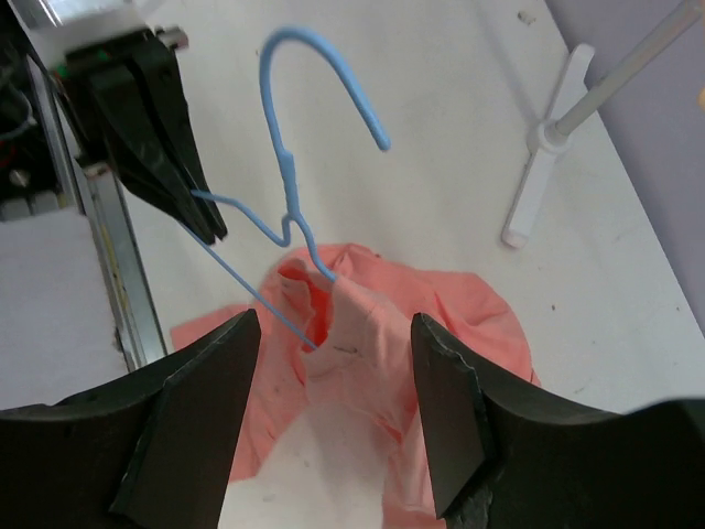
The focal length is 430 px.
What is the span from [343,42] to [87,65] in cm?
45.7

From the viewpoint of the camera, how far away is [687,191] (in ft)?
1.950

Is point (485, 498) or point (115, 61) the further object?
point (115, 61)

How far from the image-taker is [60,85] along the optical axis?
0.229 meters

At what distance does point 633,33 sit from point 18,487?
0.796m

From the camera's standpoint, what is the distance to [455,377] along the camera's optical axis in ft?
0.298

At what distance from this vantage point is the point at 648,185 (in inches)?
25.47

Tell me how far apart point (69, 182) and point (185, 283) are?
0.179m

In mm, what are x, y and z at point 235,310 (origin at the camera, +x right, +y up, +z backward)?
(-136, -45, -500)

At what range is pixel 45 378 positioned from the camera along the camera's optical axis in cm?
44.5

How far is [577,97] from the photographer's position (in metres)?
0.652

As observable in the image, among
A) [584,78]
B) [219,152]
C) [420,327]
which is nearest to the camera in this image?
[420,327]

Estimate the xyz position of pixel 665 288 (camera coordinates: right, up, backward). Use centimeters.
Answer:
(46.0, -2.5, -62.7)

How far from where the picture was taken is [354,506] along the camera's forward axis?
0.478m

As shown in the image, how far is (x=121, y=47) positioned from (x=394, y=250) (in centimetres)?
37.9

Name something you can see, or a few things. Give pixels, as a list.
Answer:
- shirt (375, 331)

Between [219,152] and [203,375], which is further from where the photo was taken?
[219,152]

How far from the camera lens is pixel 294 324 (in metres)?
0.486
